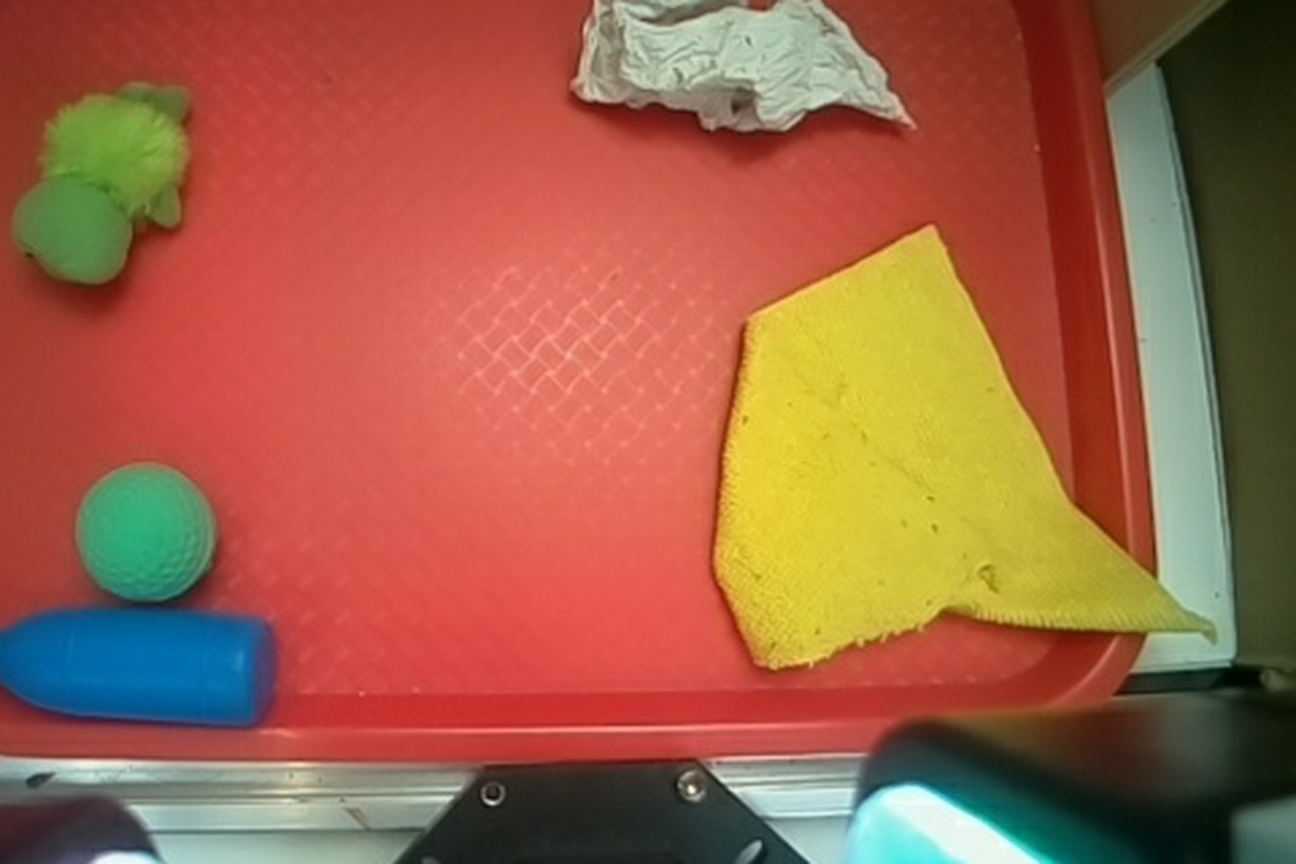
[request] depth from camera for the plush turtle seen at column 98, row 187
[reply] roughly 26.6 centimeters
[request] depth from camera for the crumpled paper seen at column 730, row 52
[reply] roughly 27.2 centimeters
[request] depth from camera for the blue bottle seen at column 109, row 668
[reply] roughly 25.0 centimeters
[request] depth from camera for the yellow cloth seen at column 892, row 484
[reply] roughly 28.0 centimeters
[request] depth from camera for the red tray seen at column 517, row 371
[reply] roughly 28.8 centimeters
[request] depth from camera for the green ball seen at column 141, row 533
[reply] roughly 24.9 centimeters
